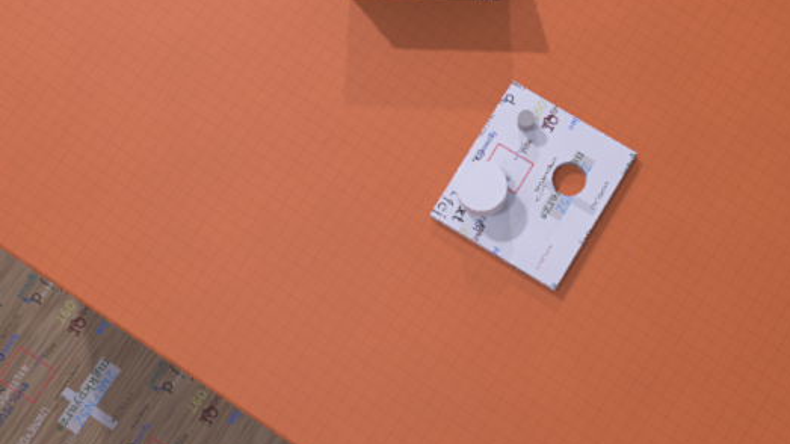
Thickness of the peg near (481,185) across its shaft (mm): 30
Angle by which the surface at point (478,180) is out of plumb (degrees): 90
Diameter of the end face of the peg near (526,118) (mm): 10
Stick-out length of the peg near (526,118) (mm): 15
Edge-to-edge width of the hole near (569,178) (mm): 22
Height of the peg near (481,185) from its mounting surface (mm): 23
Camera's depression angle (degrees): 80
